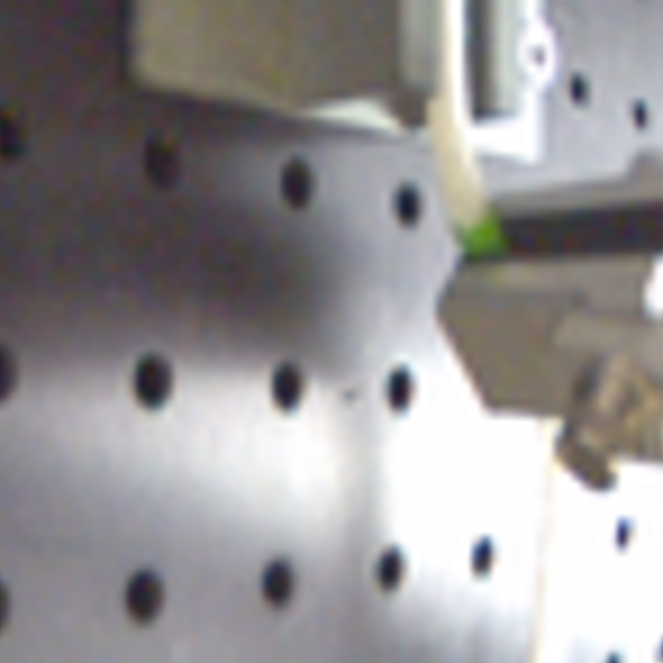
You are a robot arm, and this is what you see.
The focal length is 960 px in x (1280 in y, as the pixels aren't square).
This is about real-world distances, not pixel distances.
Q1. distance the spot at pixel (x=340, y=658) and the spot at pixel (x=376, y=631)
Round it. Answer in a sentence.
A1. The distance from the spot at pixel (x=340, y=658) to the spot at pixel (x=376, y=631) is 0.01m.

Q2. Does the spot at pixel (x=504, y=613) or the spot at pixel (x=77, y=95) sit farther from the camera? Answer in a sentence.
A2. Of the spot at pixel (x=504, y=613) and the spot at pixel (x=77, y=95), the more remote from the camera is the spot at pixel (x=504, y=613).

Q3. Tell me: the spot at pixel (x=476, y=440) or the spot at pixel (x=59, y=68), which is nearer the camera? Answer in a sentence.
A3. Of the spot at pixel (x=476, y=440) and the spot at pixel (x=59, y=68), the shallower in depth is the spot at pixel (x=59, y=68).

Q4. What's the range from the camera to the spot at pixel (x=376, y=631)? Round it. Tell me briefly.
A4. The spot at pixel (x=376, y=631) is at a depth of 0.17m.

